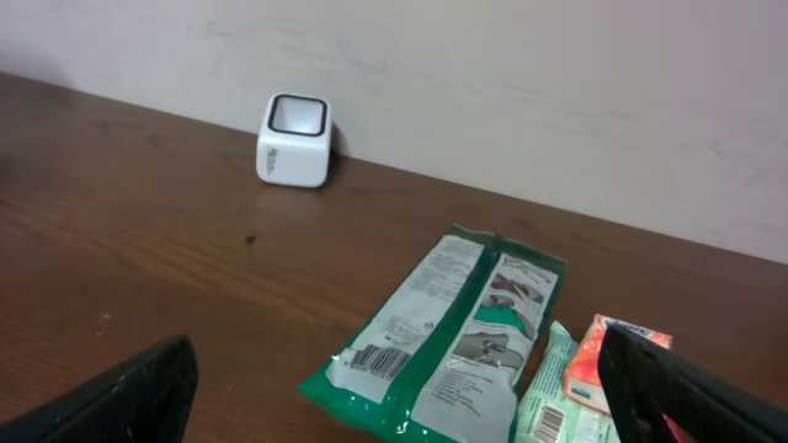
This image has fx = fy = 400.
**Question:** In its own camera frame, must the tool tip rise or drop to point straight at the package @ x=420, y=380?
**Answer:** down

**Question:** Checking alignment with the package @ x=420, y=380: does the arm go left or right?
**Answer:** right

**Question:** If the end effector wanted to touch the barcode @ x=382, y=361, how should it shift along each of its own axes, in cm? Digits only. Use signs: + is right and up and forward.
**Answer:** [-0.7, -13.6, 14.3]

